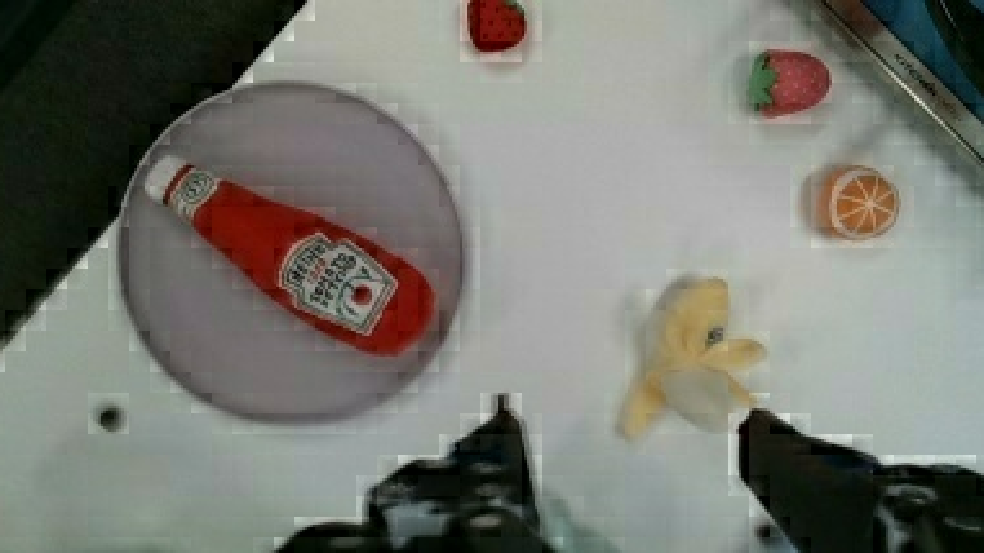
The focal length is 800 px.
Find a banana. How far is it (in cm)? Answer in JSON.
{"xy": [693, 360], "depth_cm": 60.3}
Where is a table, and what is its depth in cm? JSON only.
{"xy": [569, 192], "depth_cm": 60.1}
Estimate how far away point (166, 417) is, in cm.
58.5
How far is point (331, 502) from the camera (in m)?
0.591
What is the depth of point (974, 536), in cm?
10.8
